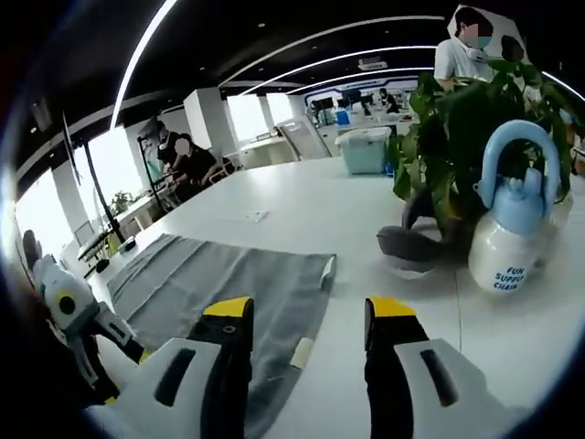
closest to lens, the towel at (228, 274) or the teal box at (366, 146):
the towel
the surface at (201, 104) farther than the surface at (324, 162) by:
256.9cm
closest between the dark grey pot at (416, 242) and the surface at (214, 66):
the dark grey pot at (416, 242)
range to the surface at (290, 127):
120.7cm
